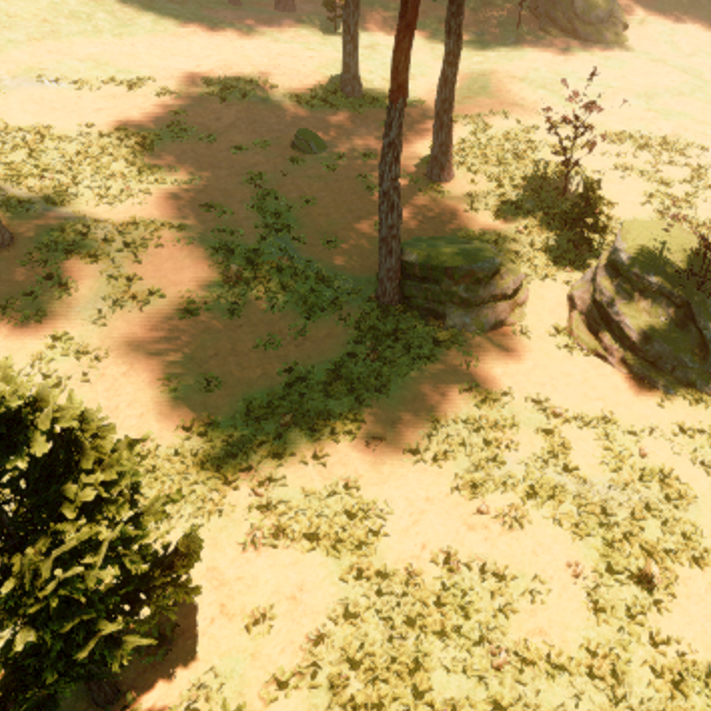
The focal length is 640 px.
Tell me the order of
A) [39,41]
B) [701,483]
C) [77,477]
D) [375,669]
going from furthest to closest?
[39,41] → [701,483] → [375,669] → [77,477]

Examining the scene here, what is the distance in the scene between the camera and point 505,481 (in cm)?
1771

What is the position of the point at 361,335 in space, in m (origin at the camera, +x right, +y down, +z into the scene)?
(0.37, -0.77, 22.86)

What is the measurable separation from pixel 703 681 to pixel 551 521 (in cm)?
481

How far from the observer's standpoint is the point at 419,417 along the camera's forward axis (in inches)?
793

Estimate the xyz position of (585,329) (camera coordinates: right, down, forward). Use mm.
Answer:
(8565, -961, 22584)

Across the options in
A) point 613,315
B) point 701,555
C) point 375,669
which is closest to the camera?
point 375,669

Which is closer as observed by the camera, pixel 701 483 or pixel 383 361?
pixel 701 483

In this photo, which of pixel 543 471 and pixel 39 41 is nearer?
pixel 543 471

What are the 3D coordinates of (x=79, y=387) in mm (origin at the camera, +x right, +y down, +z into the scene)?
(-7912, 819, 20905)

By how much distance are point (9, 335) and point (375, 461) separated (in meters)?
12.3

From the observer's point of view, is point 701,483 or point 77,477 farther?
point 701,483

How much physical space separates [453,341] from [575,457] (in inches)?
236

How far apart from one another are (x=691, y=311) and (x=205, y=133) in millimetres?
23898

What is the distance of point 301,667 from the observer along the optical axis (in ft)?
46.8

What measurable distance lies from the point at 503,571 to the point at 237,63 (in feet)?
108

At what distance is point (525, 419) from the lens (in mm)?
19994

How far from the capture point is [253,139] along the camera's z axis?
32.3m

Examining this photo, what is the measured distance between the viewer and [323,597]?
614 inches

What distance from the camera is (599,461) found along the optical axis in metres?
18.8

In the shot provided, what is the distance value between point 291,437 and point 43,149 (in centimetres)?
1858

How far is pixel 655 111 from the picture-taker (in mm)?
36265

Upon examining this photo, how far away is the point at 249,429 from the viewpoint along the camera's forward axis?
1994 centimetres
